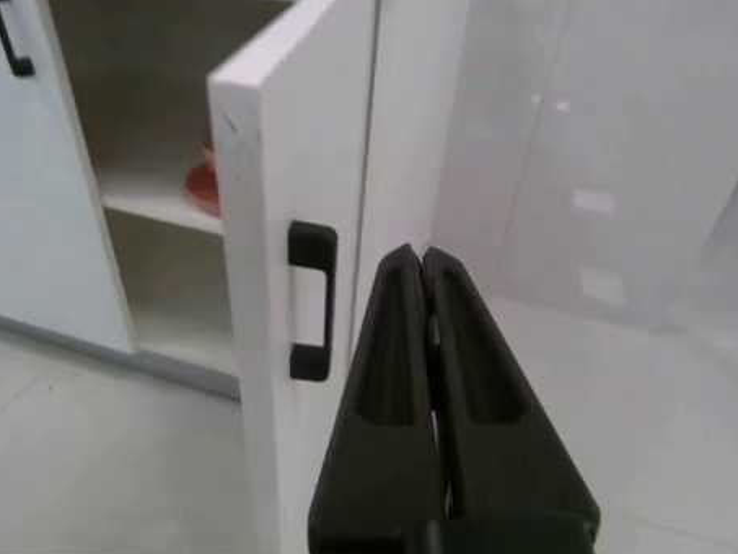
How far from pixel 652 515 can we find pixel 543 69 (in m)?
0.82

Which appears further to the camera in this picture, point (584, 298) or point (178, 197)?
point (584, 298)

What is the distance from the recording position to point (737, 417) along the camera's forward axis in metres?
1.00

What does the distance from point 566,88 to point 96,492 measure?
1081mm

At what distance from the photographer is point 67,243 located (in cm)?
83.2

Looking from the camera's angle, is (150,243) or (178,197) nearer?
(178,197)

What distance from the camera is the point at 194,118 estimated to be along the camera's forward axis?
0.92 m

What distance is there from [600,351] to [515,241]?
317 millimetres

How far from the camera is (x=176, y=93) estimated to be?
99.2cm

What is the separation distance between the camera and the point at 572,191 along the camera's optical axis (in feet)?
3.74

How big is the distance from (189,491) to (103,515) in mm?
124

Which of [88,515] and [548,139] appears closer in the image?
[88,515]

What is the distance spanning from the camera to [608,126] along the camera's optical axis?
1033 mm

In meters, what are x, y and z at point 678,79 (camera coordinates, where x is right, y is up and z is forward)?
(0.568, 0.363, 0.943)

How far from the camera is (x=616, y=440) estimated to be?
95.2 cm

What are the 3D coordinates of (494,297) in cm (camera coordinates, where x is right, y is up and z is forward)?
(29.8, -4.9, 124.7)

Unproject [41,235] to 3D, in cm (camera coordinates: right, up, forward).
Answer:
(-51.3, 6.5, 83.7)

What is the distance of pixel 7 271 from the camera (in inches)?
36.76

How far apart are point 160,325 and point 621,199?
957 millimetres

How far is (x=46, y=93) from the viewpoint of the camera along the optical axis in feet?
2.16

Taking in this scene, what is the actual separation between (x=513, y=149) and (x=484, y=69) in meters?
0.18
